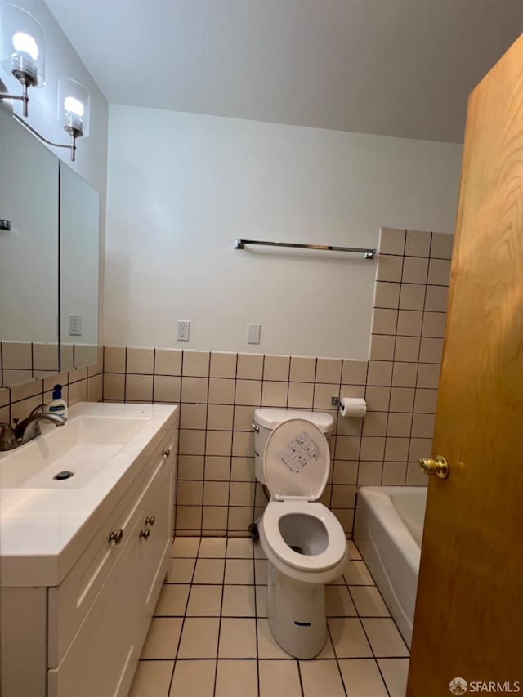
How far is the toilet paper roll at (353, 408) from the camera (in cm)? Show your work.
Opposite edges: (339, 407), (367, 407)
Physical size ≈ 15.6 cm
Apparent size = 367 - 339 = 28 px
Focal length ≈ 290 px
Distance from the camera = focal length * physical size / apparent size = 290 * 15.6 / 28 = 161.6 cm
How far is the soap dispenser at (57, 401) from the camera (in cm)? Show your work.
Opposite edges: (61, 385), (53, 414)
Physical size ≈ 11.5 cm
Apparent size = sqrt((61 - 53)^2 + (414 - 385)^2) = 30 px
Distance from the camera = focal length * physical size / apparent size = 290 * 11.5 / 30 = 111.2 cm
